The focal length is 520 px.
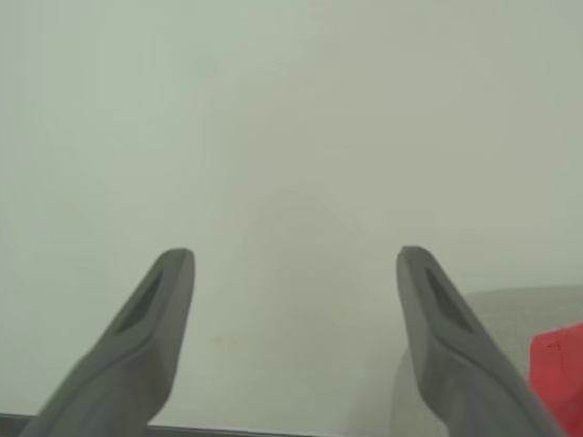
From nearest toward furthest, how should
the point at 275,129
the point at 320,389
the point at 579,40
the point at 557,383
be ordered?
the point at 557,383, the point at 579,40, the point at 275,129, the point at 320,389

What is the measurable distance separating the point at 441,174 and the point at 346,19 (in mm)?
183

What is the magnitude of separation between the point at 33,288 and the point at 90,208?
0.17 metres

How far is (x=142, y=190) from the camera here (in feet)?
2.05

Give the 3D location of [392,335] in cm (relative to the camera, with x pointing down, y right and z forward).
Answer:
(14.6, 12.7, 62.6)

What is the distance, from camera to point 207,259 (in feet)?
2.09

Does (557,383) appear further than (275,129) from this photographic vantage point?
No

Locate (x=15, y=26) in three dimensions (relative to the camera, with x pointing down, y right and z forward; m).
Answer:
(-0.208, -0.299, 0.579)

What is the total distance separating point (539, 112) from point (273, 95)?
0.873 feet

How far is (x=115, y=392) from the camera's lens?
7.7cm

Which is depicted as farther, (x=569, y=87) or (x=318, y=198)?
(x=318, y=198)

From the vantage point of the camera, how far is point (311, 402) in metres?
0.70

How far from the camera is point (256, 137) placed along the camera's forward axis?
0.57 meters

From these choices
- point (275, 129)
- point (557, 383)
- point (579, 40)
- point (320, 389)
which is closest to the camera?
point (557, 383)

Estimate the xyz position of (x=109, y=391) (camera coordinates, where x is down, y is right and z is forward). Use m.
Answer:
(0.026, -0.027, 0.077)

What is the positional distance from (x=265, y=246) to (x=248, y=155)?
11.1 cm

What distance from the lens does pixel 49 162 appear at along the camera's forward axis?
0.64 meters

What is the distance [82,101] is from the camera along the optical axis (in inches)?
23.46

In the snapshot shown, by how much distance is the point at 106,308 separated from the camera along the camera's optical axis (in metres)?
0.71

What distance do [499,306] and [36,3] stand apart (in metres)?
0.57

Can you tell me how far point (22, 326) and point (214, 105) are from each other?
1.496 ft

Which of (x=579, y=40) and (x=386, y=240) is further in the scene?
(x=386, y=240)

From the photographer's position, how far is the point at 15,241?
27.36 inches
